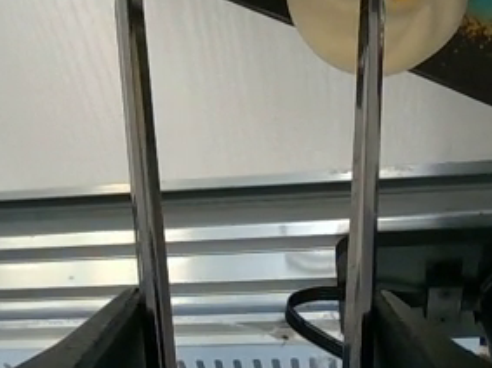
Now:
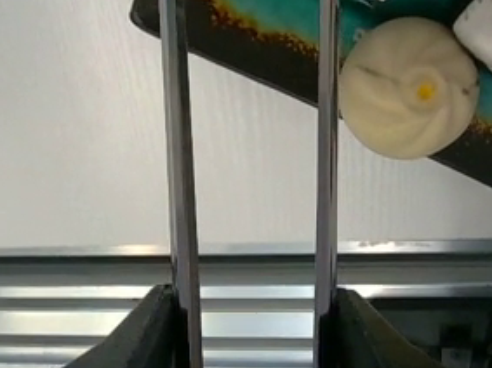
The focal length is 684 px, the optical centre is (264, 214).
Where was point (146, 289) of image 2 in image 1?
[85, 236]
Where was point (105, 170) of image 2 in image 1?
[14, 103]
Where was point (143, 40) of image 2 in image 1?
out of view
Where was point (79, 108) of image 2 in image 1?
out of view
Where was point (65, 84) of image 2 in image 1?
out of view
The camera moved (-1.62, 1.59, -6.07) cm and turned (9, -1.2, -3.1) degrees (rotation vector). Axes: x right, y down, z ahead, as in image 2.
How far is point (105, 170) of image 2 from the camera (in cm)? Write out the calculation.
In image 1: (14, 103)
Lens distortion: small
Without the rotation = (14, 103) rotated by (-9, 1.2, 3.1) degrees = (37, 199)
Parallax in x = 37 - 105 = -68 px
Pixels from centre = 37 - 264 = -227 px
Depth = (focal length * move right - pixels from centre * move ahead) / parallax = (684 * (-1.62) - (-227) * (-6.07)) / (-68) = (-1108.08 - 1377.89) / (-68) = -2485.97 / (-68) = 36.6 cm
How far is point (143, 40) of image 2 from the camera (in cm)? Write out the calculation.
In image 1: out of view, so can't triangulate
Depth by eye ≈ 32.5 cm
